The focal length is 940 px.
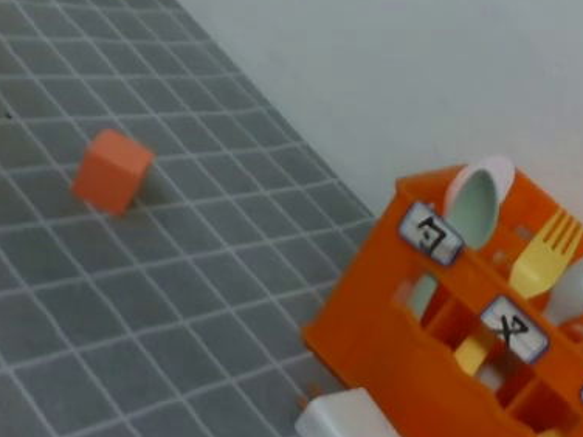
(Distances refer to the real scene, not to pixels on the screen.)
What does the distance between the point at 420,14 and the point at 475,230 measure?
0.286 m

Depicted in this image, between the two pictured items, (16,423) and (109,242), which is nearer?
(16,423)

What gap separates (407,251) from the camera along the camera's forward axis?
1.793ft

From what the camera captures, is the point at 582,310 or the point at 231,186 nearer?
the point at 582,310

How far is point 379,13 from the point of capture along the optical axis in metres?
0.775

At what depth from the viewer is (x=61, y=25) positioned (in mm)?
756

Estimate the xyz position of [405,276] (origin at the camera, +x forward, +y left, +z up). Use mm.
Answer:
(552, -67, -34)

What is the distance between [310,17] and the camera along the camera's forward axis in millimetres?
821

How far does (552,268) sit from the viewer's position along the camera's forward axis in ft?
1.823

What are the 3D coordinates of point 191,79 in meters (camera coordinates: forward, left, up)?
(0.797, 0.084, 0.116)

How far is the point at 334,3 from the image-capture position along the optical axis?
31.61 inches

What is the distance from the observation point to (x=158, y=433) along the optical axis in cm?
48.8

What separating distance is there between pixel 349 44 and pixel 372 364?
323 millimetres

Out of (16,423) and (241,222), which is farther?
(241,222)

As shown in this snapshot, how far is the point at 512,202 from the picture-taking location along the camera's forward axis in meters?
0.638

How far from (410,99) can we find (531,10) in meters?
0.122

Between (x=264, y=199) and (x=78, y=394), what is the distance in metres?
0.269

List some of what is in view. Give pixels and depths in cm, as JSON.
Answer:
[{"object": "holder", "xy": [492, 406], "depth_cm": 53.2}]
